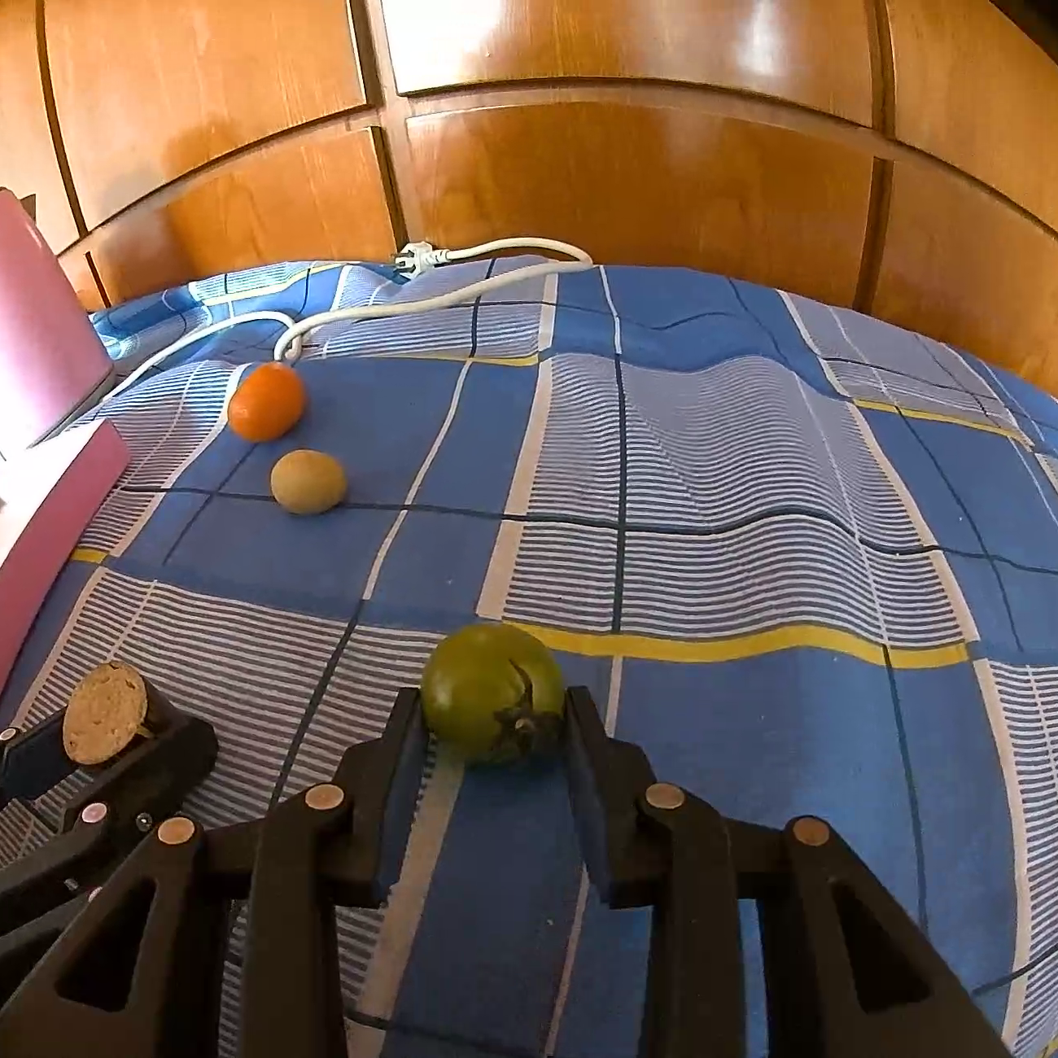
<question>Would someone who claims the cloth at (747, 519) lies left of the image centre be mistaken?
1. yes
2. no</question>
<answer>1</answer>
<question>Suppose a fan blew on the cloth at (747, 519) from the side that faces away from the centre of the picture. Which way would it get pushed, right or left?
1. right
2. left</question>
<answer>2</answer>
